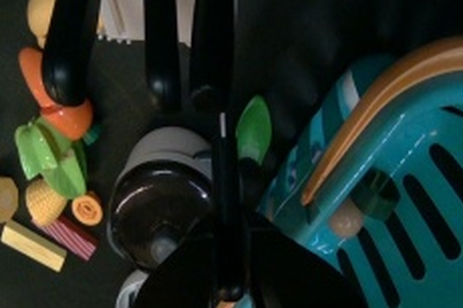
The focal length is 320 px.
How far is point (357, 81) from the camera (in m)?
0.238
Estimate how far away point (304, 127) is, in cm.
30.9
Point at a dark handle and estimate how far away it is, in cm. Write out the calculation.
Pixel: (73, 31)
Endpoints: (53, 13), (96, 20)
Apparent size = √((96 - 53)² + (20 - 13)²) = 44 px
Real size ≈ 1.5 cm
Depth = focal length × real size / apparent size = 320 × 1.5 / 44 = 10.9 cm
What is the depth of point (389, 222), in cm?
33.1
